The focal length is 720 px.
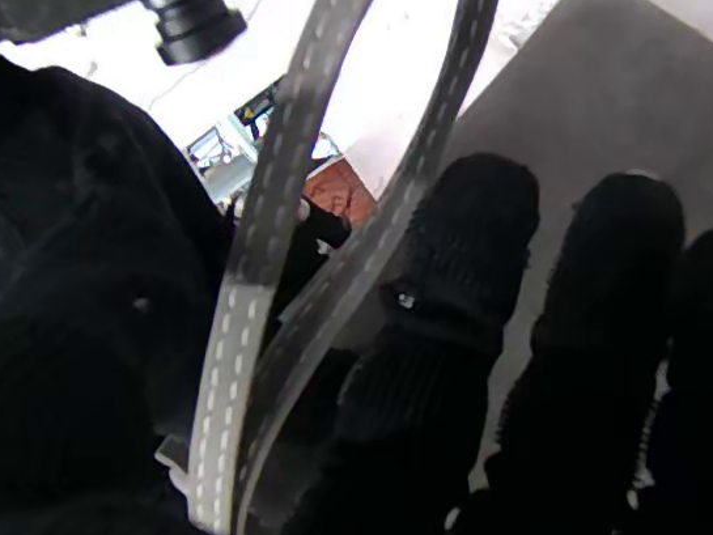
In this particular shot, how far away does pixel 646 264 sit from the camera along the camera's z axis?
10.7 centimetres

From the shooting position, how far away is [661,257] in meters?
0.107

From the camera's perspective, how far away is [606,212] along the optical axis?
11.2cm

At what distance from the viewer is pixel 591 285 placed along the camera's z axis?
10.9 centimetres
